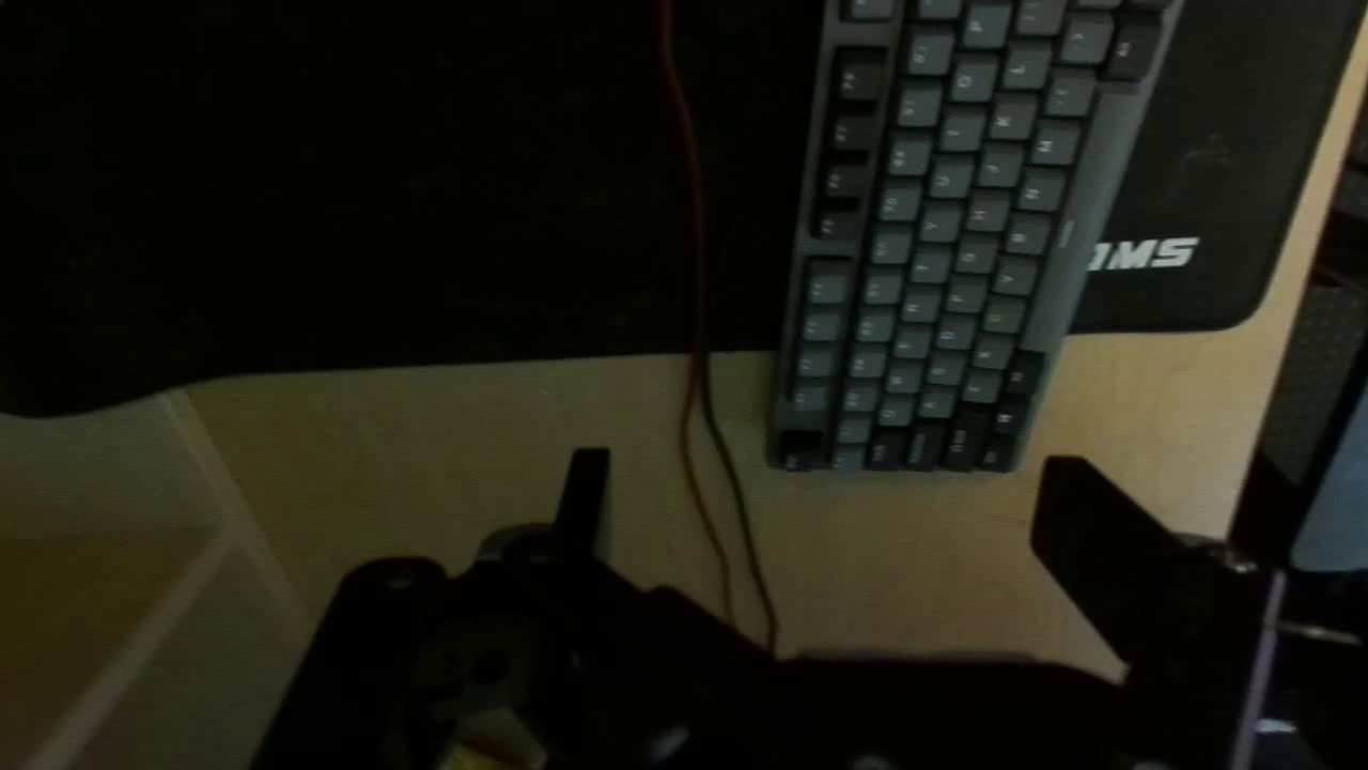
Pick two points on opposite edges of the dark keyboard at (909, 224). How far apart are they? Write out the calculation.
Physical size ≈ 12.4 cm
Edge pixels: (799, 210), (1093, 249)
Size in the image = √((1093 - 799)² + (249 - 210)²) = 297 px
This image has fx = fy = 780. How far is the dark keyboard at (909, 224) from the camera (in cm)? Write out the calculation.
Depth = focal length × physical size / size in the image = 780 × 12.4 / 297 = 32.6 cm
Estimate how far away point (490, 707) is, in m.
0.116
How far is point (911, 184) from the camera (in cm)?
31.4
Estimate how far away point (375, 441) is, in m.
0.453
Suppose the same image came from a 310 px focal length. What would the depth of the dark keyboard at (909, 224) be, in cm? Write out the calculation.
Depth = focal length × physical size / size in the image = 310 × 12.4 / 297 = 12.9 cm
